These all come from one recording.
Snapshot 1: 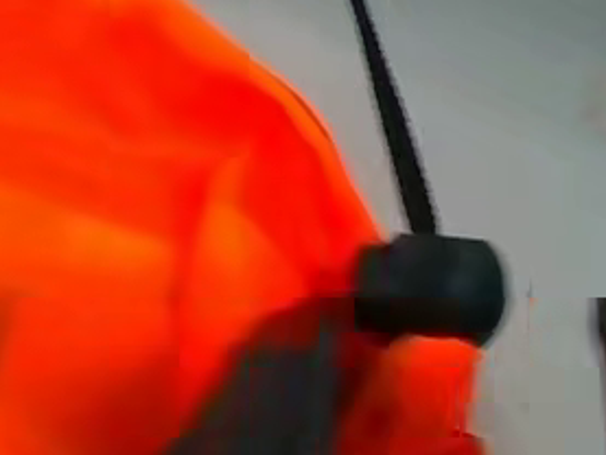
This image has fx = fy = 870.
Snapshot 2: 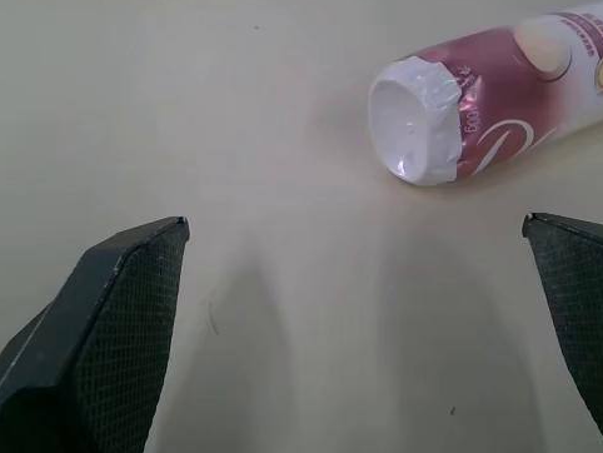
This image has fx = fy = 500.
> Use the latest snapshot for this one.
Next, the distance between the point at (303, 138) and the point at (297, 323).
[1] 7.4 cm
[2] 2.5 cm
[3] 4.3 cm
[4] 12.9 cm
1
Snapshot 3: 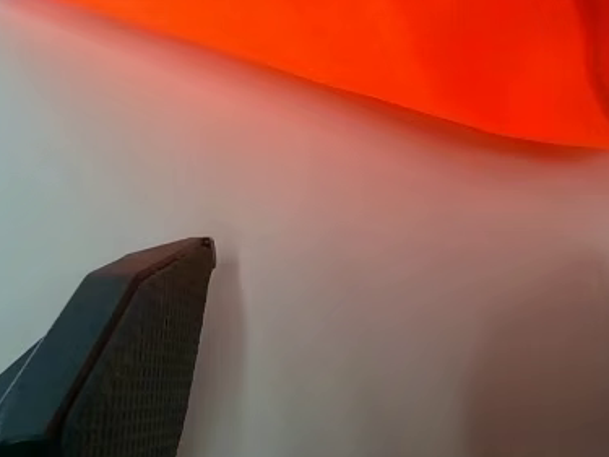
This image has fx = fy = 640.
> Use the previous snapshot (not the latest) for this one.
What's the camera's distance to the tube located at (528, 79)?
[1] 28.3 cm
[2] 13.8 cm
2
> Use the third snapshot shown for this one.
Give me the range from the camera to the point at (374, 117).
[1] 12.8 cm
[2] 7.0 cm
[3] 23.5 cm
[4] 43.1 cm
1
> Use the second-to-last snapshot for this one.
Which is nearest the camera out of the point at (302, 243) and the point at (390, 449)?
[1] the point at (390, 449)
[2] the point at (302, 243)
1
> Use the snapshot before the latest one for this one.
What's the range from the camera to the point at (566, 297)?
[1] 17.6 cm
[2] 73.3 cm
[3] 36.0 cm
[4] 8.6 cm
4
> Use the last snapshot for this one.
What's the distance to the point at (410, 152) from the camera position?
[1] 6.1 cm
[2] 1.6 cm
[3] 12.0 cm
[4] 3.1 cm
3
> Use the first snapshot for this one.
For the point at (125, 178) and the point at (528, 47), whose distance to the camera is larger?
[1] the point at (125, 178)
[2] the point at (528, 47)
2
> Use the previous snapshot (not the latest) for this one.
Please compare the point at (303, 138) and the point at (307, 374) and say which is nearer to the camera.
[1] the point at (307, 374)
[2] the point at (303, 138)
1
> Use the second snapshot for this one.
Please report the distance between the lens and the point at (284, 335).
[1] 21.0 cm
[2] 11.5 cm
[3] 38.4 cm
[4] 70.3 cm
2
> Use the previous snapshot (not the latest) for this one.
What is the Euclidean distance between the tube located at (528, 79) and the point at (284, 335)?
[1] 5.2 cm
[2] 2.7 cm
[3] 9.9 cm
3
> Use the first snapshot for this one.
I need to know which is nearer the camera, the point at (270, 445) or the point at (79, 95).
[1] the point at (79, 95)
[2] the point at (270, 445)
2
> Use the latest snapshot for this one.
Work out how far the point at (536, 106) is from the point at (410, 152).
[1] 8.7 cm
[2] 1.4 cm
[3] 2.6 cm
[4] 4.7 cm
3
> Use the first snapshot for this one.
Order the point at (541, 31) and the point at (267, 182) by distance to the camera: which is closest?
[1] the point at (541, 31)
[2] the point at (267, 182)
2
